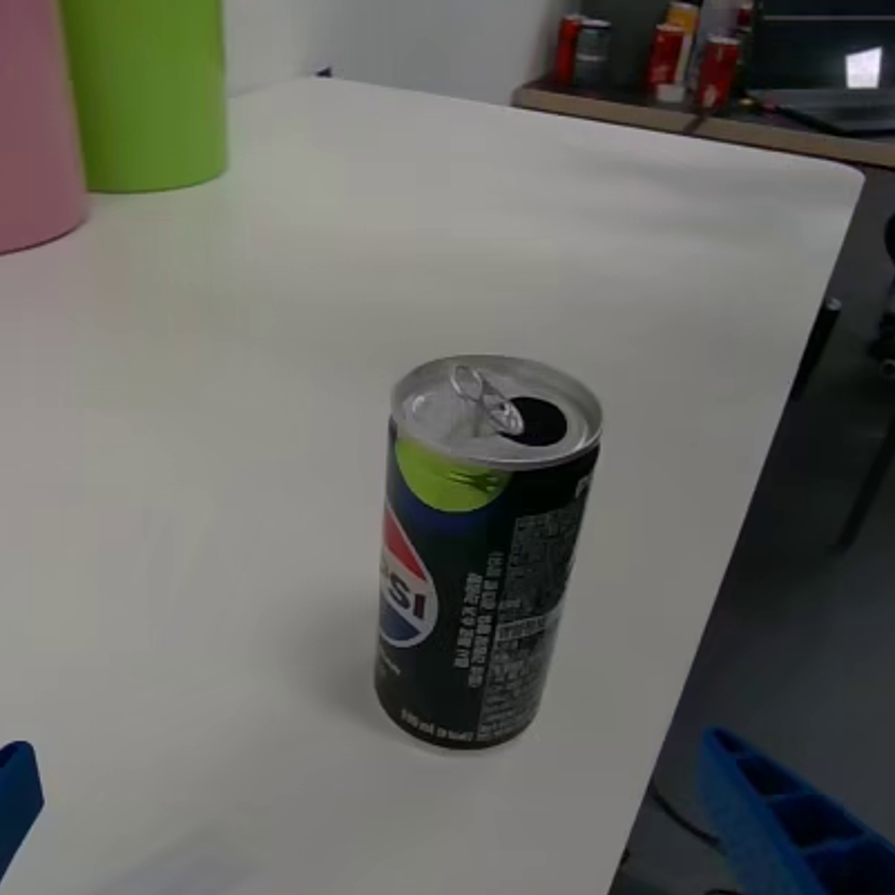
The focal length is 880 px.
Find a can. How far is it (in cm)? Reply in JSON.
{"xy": [487, 550], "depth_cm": 21.1}
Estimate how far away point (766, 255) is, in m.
0.597
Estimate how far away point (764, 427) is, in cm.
41.3
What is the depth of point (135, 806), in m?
0.239
